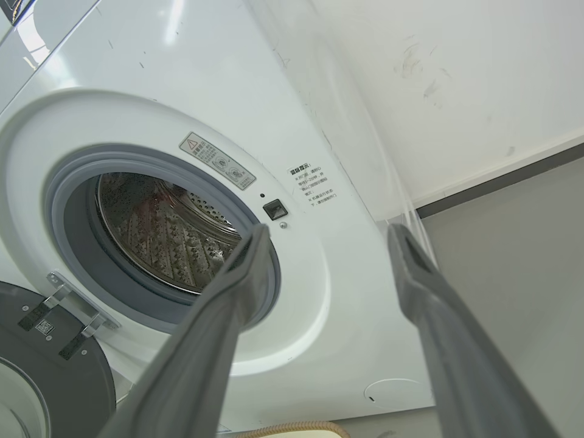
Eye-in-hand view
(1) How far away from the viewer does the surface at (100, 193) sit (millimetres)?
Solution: 519 millimeters
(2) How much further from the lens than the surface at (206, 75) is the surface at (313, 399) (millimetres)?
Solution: 290 millimeters
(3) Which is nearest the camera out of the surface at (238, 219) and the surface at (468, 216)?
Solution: The surface at (238, 219)
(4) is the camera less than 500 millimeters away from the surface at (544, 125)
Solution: No
